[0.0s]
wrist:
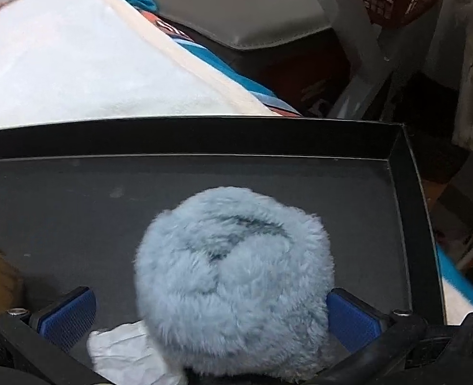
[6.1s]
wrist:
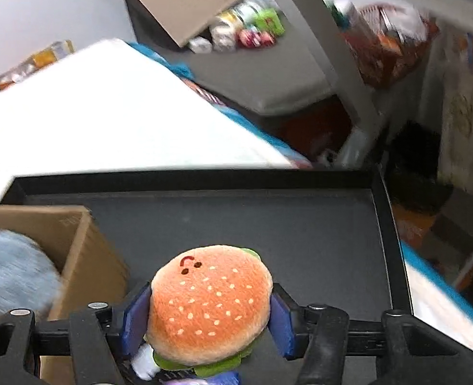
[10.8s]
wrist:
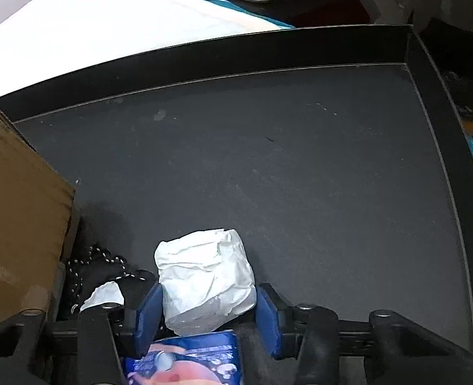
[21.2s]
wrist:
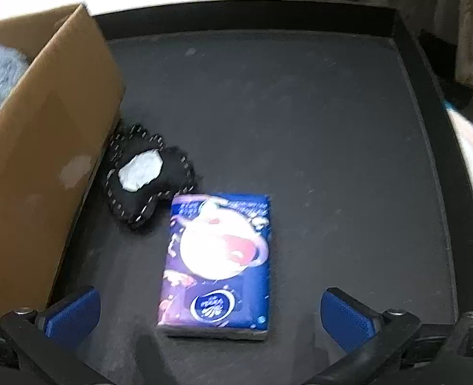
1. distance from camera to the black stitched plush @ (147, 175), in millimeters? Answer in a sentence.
The black stitched plush @ (147, 175) has a depth from the camera of 205 mm.
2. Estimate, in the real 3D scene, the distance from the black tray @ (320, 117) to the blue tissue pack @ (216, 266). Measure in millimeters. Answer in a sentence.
The distance separating the black tray @ (320, 117) and the blue tissue pack @ (216, 266) is roughly 137 mm.
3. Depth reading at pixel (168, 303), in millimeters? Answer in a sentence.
From the look of it, pixel (168, 303) is 158 mm from the camera.
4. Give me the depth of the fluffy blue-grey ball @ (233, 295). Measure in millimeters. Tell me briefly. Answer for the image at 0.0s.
The depth of the fluffy blue-grey ball @ (233, 295) is 122 mm.
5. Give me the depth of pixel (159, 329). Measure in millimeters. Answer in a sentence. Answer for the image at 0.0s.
From where the picture was taken, pixel (159, 329) is about 122 mm away.
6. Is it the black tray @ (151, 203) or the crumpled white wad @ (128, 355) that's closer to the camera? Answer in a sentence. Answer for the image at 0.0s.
Between the black tray @ (151, 203) and the crumpled white wad @ (128, 355), the lens is nearest to the crumpled white wad.
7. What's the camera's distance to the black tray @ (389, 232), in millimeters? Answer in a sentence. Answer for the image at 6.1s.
The camera is separated from the black tray @ (389, 232) by 292 mm.
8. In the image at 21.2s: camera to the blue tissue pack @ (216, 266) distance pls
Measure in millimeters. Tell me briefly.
The depth of the blue tissue pack @ (216, 266) is 167 mm.
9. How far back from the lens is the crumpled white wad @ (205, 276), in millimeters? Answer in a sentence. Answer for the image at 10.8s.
The crumpled white wad @ (205, 276) has a depth from the camera of 135 mm.
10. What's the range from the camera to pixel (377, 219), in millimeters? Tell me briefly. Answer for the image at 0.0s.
The depth of pixel (377, 219) is 212 mm.
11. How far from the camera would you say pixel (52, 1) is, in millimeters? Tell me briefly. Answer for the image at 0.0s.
Pixel (52, 1) appears at a camera distance of 473 mm.
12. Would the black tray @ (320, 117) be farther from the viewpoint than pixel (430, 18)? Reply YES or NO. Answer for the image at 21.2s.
NO
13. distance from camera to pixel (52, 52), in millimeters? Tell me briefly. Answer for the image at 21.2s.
The z-distance from the camera to pixel (52, 52) is 160 mm.
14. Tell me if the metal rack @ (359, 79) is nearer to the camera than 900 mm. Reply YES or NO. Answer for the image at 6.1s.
YES
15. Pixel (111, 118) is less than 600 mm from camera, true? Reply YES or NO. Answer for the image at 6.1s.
YES
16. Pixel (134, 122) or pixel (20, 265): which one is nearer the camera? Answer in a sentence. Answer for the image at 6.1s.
Weighing pixel (134, 122) against pixel (20, 265) for camera distance, the nearer is pixel (20, 265).
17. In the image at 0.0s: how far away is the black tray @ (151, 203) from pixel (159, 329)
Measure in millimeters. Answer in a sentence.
The actual distance between pixel (159, 329) and the black tray @ (151, 203) is close to 118 mm.
